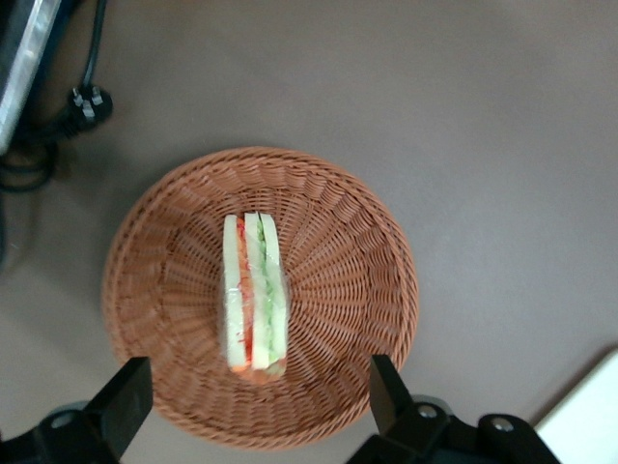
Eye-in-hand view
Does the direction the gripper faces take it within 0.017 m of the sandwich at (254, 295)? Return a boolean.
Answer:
false
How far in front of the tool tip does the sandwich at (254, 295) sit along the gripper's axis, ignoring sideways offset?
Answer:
14 cm
